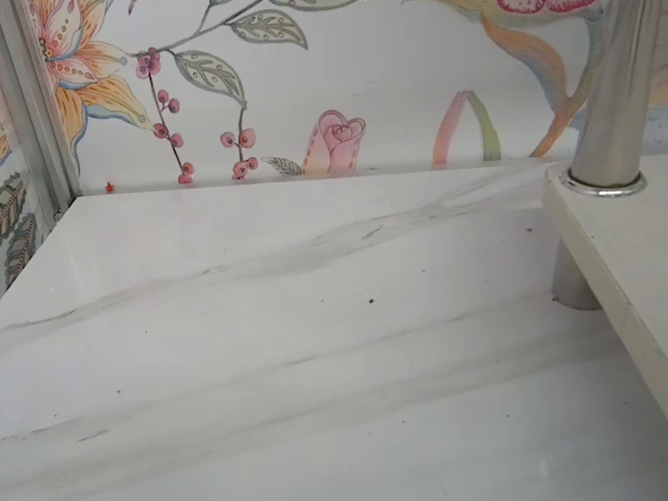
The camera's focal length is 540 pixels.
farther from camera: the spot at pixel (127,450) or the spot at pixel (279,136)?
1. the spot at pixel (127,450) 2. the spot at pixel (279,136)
2. the spot at pixel (279,136)

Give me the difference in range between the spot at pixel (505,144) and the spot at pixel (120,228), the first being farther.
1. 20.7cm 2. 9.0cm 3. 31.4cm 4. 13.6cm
2. 9.0cm

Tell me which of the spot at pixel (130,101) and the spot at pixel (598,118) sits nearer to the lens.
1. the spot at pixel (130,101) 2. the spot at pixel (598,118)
2. the spot at pixel (598,118)

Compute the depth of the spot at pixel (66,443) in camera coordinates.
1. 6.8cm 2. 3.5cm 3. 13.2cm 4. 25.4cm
4. 25.4cm

